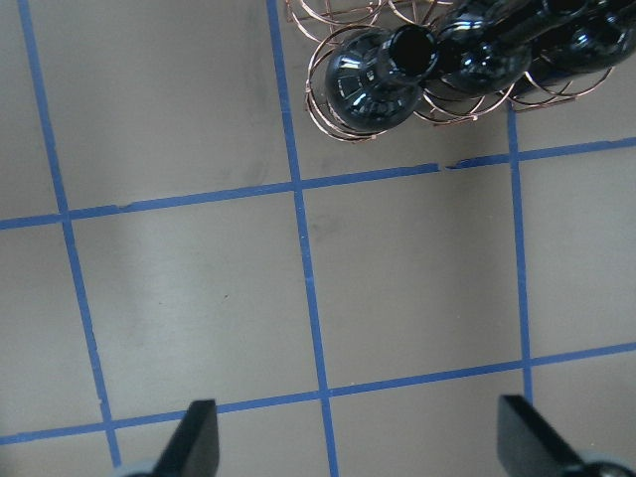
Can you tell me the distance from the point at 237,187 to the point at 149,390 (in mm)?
247

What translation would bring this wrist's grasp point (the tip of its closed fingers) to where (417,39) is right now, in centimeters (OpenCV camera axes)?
(3.7, -16.0, 7.5)

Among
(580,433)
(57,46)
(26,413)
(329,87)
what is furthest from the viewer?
(580,433)

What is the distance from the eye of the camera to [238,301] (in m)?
0.50

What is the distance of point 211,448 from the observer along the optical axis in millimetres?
135

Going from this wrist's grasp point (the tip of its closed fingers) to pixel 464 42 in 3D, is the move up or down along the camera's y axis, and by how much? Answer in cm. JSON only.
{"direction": "up", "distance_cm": 19.3}

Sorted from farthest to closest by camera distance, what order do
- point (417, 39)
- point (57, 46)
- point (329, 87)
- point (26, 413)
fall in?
point (26, 413) > point (57, 46) > point (329, 87) > point (417, 39)

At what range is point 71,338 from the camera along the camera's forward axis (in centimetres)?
49.6

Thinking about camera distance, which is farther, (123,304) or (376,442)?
(376,442)

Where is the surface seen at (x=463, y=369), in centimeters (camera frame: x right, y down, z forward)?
(16.1, 15.4, 52.8)

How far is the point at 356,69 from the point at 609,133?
346mm

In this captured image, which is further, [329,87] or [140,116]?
[140,116]

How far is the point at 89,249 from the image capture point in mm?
484

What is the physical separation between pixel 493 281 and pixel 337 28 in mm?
319

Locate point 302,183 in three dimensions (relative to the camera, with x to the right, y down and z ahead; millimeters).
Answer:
(-23, -55, 486)

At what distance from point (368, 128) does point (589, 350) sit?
0.40 metres

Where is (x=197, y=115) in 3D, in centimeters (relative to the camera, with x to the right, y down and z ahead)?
(-13.0, -12.3, 47.0)

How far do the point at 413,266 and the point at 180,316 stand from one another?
0.856 feet

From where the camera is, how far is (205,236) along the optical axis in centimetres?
48.8

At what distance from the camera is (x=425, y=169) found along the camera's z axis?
0.49 meters

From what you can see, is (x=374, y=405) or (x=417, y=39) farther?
(x=374, y=405)

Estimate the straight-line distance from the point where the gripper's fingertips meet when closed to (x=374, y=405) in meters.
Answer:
0.40

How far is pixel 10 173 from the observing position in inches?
18.41

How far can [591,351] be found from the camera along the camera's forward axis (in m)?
0.53

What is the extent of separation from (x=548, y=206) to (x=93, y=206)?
48.7 cm

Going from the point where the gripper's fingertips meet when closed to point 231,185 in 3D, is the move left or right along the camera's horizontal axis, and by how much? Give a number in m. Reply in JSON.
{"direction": "left", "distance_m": 0.108}

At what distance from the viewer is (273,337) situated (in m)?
0.51
